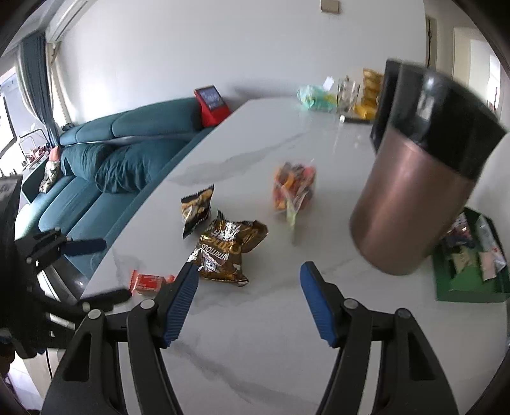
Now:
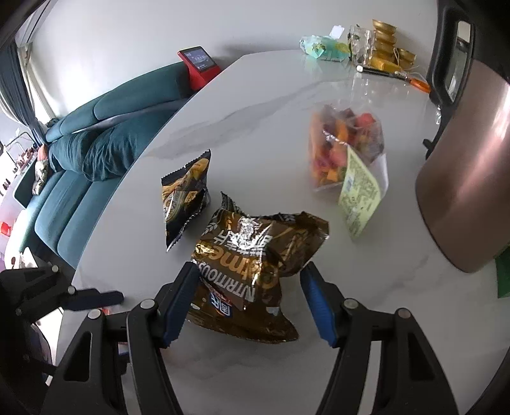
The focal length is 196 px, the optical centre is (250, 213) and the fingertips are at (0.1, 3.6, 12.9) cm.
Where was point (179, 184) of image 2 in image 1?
[195, 202]
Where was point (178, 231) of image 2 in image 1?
[191, 228]
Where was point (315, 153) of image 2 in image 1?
[273, 191]
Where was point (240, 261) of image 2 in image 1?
[223, 244]
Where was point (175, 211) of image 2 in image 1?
[192, 216]
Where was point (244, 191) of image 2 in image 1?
[233, 210]
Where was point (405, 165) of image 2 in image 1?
[347, 200]
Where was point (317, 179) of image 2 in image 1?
[275, 206]
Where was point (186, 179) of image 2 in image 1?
[199, 200]
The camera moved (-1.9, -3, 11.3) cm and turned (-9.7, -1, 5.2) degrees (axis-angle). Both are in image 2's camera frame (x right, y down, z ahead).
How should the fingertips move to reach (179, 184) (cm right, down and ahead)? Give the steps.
Match in image 1: (195, 202)
Lens distortion: too large to triangulate
Estimated depth: about 14.1 cm
Right of the camera: about -5.4 cm
Down from the camera: about -2.2 cm
From the fingertips = (right, down, depth) - fingertips = (-5.4, -2.2, 14.1) - (0.1, 3.6, 12.9) = (-5.5, -5.8, 1.2) cm
Between the fingers? no
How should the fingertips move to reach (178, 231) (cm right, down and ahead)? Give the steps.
Match in image 1: (191, 228)
Lens distortion: small
Without the rotation = (191, 228) rotated by (9.7, 1, -5.2) degrees = (195, 200)
Parallax in y = 200 - 231 = -31 px
Pixels from centre = 200 - 213 = -13 px
Depth = (focal length * move down - pixels from centre * move ahead) / parallax = (196 * (-3) - (-13) * 11.3) / (-31) = (-588 - (-146.9)) / (-31) = -441.1 / (-31) = 14.2 cm
Right of the camera: about -5.5 cm
Down from the camera: about 1.3 cm
From the fingertips = (right, down, depth) - fingertips = (-5.5, 1.3, 14.2) - (0.1, 3.6, 12.9) = (-5.6, -2.3, 1.3) cm
Between the fingers? no
